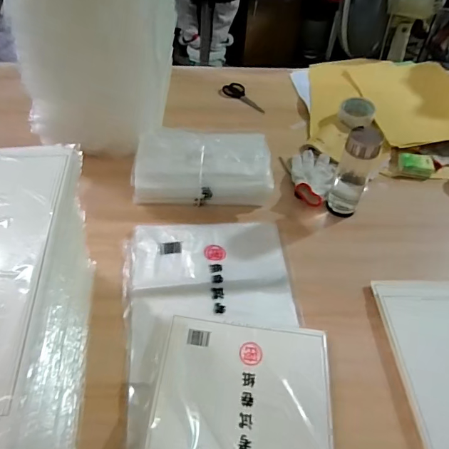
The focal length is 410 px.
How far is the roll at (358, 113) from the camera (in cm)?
109.0
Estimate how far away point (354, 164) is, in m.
0.813
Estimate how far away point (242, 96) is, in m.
1.185
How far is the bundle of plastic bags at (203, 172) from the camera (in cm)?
90.6
